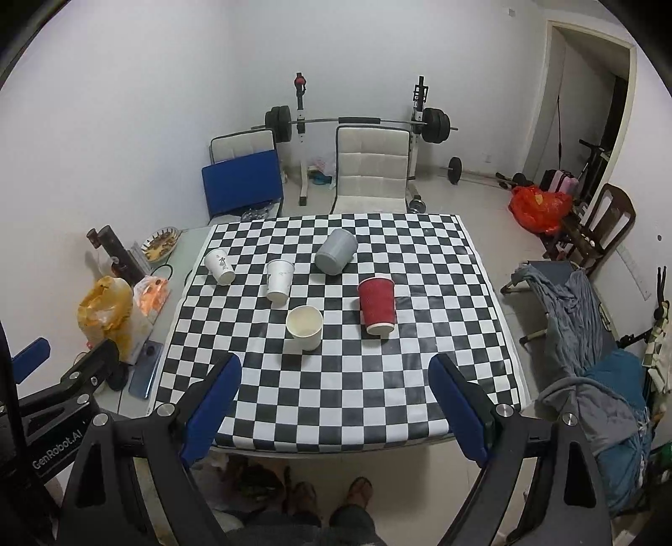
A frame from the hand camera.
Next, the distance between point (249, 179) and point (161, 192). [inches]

I'd say 21.6 inches.

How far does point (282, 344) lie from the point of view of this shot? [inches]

The depth is 21.6 inches.

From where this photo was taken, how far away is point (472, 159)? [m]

It's about 2.357 metres away.

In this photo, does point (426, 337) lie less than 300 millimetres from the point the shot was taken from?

no

